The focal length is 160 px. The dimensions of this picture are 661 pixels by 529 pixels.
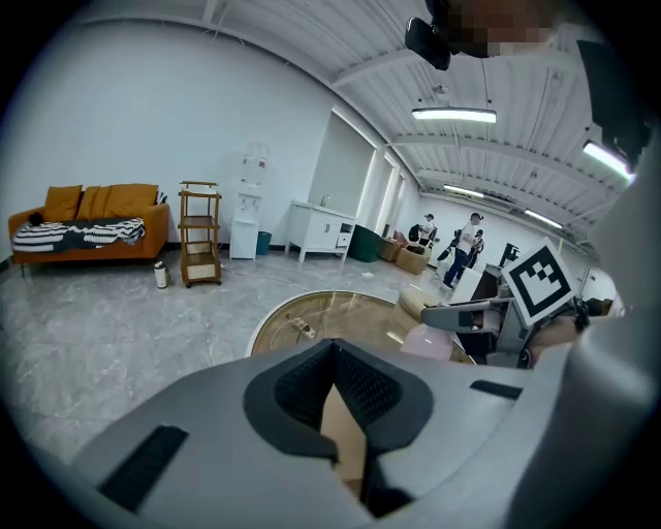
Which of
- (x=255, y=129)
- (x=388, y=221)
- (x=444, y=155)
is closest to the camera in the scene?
(x=255, y=129)

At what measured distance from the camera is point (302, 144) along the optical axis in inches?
74.01

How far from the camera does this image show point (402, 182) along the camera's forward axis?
4184 millimetres

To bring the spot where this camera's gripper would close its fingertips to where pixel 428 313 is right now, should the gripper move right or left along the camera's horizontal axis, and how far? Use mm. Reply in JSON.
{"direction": "right", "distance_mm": 128}

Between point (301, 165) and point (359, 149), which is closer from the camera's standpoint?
point (301, 165)

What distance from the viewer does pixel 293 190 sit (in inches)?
83.00

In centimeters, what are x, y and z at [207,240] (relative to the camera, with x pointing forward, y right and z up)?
(154.2, -143.1, 26.8)

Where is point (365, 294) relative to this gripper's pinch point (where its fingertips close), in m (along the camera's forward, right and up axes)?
(0.464, 0.125, -0.067)

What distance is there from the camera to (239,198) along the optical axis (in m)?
1.41

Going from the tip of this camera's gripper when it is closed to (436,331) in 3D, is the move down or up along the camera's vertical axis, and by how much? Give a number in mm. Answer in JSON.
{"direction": "down", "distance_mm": 41}

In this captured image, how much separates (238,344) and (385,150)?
4.24 meters

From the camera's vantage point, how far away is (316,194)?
2.46 meters

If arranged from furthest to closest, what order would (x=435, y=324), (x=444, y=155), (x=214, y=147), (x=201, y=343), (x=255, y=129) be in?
1. (x=444, y=155)
2. (x=255, y=129)
3. (x=214, y=147)
4. (x=201, y=343)
5. (x=435, y=324)

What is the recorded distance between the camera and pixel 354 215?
336.7cm

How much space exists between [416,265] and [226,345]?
11.771 ft

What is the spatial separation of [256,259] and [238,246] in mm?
279

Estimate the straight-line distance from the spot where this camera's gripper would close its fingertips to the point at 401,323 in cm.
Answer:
41.5

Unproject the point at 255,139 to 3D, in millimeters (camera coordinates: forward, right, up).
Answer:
(1485, -889, 1480)

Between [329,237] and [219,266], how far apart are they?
155.6 centimetres

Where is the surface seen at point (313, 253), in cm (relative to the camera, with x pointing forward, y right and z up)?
(269.4, -28.5, 16.6)

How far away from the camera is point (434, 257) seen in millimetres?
4852

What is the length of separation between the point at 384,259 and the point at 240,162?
3.53m

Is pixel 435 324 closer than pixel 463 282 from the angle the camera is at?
Yes

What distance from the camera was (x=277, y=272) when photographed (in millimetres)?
1604

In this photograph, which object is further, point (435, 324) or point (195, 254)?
point (195, 254)

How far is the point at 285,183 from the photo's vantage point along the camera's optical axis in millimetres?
1980

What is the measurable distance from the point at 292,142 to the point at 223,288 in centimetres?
200.5
